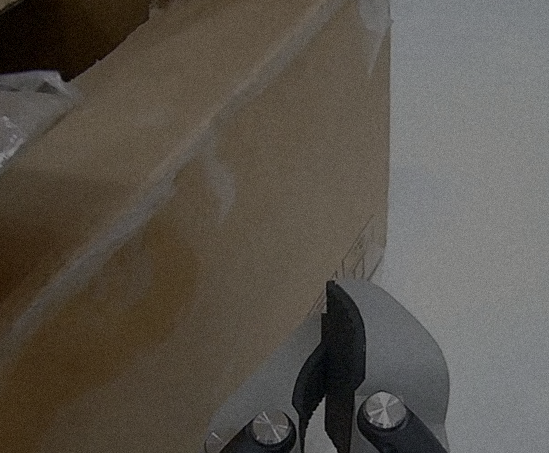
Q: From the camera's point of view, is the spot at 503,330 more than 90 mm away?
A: Yep.
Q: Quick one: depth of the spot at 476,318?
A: ~220 mm.
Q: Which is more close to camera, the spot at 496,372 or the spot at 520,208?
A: The spot at 496,372.
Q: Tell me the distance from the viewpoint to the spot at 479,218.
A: ~266 mm.
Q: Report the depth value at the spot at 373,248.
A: ~240 mm.
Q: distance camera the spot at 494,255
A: ~244 mm.
